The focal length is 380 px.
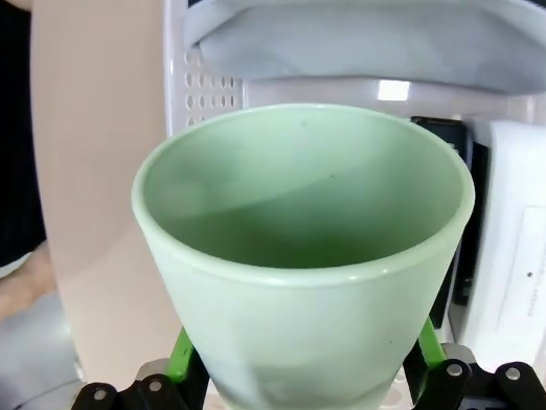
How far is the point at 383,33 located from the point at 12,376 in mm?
3294

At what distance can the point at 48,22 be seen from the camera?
0.938ft

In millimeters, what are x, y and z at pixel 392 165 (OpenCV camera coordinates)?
(36, -12, 111)

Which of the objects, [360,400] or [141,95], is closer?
[360,400]

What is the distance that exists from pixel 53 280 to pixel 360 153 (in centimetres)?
45.9

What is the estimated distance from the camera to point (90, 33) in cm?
27.4

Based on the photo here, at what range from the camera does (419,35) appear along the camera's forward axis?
14.1 cm

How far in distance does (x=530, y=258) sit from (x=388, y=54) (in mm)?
117

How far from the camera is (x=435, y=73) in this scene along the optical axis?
0.584 ft

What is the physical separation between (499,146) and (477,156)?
0.023 metres

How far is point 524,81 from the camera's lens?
0.485 ft

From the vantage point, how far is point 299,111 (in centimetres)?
11.9

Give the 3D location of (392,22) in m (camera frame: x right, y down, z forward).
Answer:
(0.048, -0.074, 0.136)

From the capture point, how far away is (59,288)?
0.363 meters

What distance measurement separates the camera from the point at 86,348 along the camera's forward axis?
37.5cm

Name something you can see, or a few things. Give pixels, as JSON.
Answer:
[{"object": "cup", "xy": [301, 262]}]

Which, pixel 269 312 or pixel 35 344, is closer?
pixel 269 312

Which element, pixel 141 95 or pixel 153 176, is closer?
pixel 153 176
